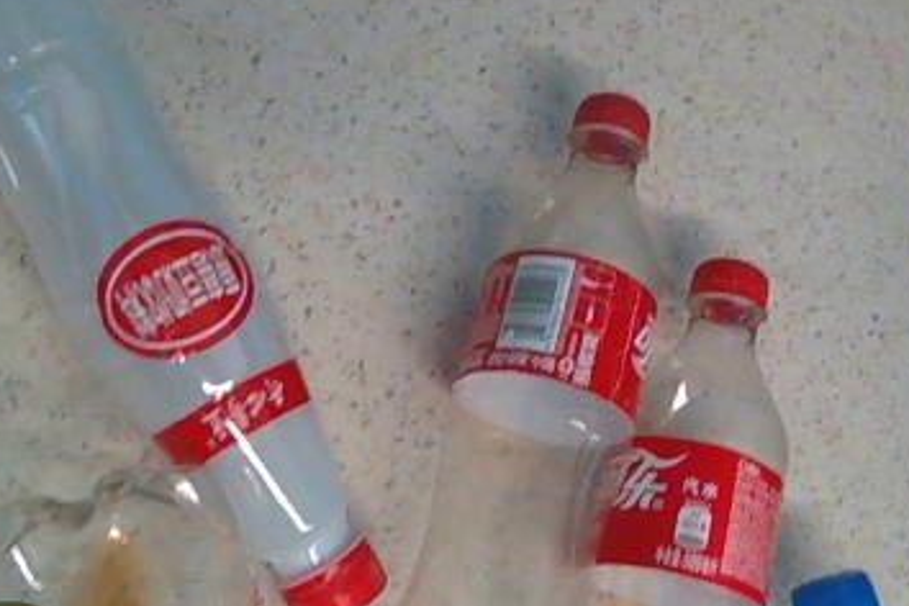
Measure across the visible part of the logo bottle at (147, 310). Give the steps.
Actual size ≈ 5.1 cm
Edges: (82, 348), (244, 255)
Apparent size = √((244 − 82)² + (348 − 255)²) = 187 px
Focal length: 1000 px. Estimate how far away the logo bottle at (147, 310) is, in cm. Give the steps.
Distance from the camera = focal length × actual size ÷ apparent size = 1000 × 5.1 ÷ 187 = 27.3 cm
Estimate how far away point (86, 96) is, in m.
0.27
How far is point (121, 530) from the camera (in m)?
0.29
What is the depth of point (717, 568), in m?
0.31
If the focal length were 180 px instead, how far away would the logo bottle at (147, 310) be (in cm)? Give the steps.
Distance from the camera = focal length × actual size ÷ apparent size = 180 × 5.1 ÷ 187 = 4.9 cm
